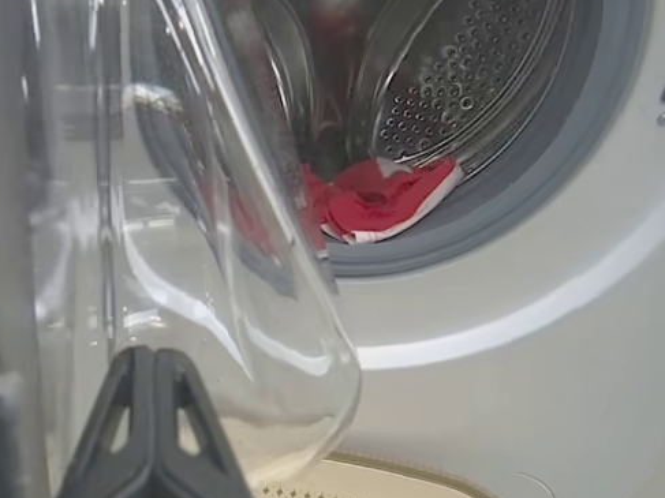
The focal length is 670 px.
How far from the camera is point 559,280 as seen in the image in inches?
19.98

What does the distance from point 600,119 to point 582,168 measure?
0.107 ft

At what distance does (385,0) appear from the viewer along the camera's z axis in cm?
46.0

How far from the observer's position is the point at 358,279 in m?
0.508

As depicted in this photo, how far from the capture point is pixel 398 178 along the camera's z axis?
51.5 centimetres

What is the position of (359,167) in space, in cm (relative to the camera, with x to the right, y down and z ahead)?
(1.9, -5.9, 52.0)

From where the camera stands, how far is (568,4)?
0.428 metres

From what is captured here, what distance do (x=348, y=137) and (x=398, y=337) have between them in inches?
5.99

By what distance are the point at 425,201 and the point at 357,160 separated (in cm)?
5.8

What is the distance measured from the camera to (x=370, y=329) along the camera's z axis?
529 millimetres

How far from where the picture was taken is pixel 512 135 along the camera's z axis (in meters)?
0.477

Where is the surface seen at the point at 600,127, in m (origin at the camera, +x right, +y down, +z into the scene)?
(0.156, -0.073, 0.459)

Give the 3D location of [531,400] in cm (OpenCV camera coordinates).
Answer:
(13.9, 11.1, 54.4)

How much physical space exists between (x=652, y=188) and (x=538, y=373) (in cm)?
14.5

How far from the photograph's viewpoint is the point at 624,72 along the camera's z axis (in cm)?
44.2

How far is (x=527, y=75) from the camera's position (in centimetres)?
46.1

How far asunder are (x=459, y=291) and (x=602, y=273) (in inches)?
3.42

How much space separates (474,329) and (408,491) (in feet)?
0.445
